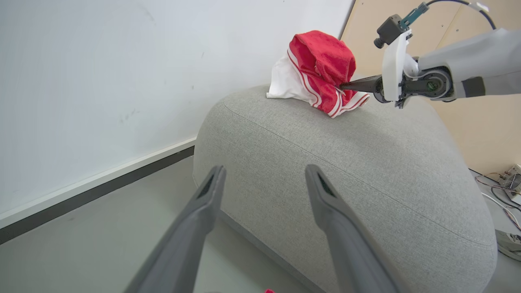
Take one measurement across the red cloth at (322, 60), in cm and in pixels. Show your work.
Actual span ≈ 16.6 cm
Edge pixels: (309, 31), (346, 110)
Apparent span = sqrt((346 - 309)^2 + (110 - 31)^2) = 87 px
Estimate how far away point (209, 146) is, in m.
0.407
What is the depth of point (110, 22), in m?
0.365
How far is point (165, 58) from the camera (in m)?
0.492
